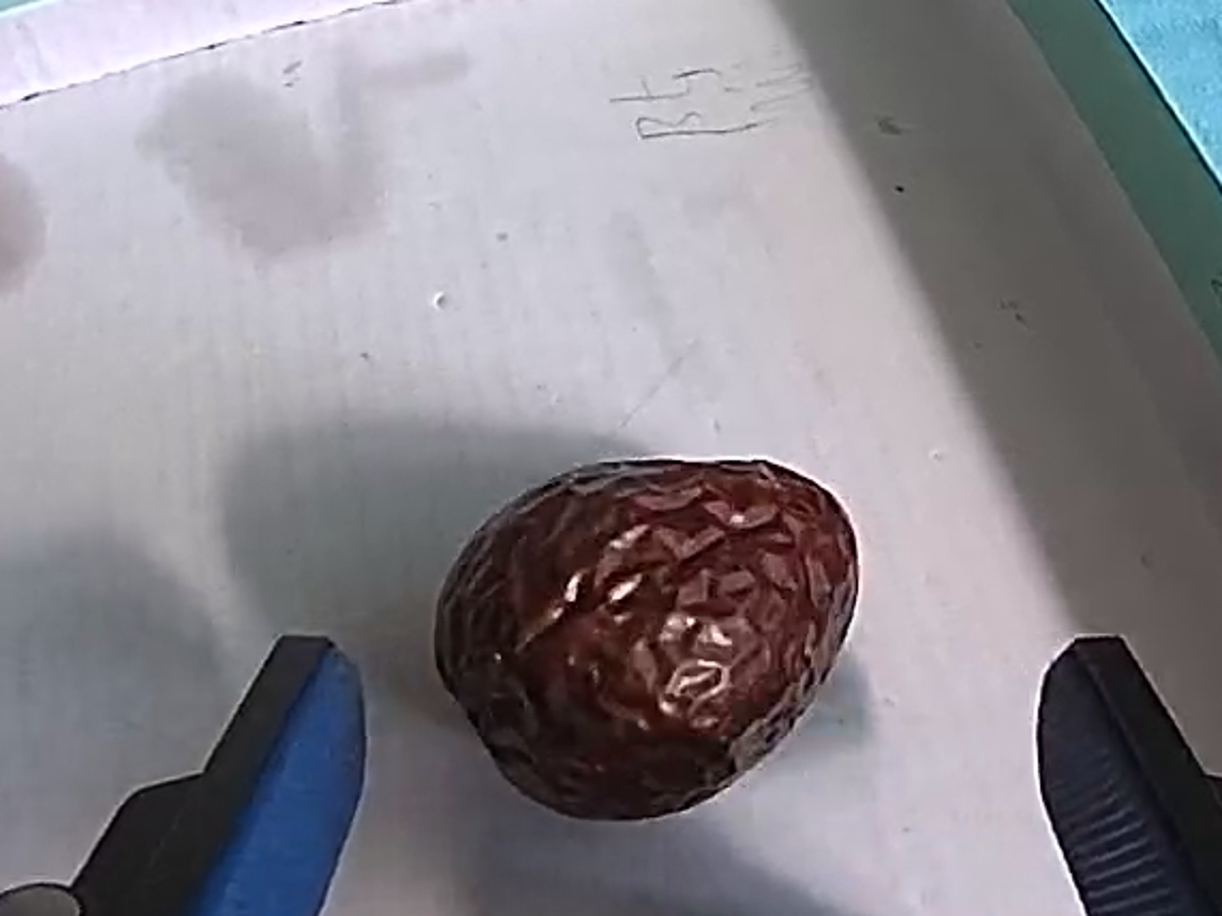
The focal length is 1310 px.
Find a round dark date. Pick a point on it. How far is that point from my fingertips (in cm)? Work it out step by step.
Where the fingertips would meet: at (702, 686), depth: about 12.9 cm
Round dark date: at (645, 626), depth: about 11.3 cm
Ahead = object depth - fingertip depth = 11.3 - 12.9 = -1.6 cm
Right of the fingertips: about -0.5 cm
Down from the fingertips: about -1.0 cm
Distance = sqrt(ahead^2 + right^2 + down^2) = sqrt((-1.6)^2 + (-0.5)^2 + (-1.0)^2) = 2.0 cm
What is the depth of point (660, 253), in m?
0.171
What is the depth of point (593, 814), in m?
0.118
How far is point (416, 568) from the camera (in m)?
0.147
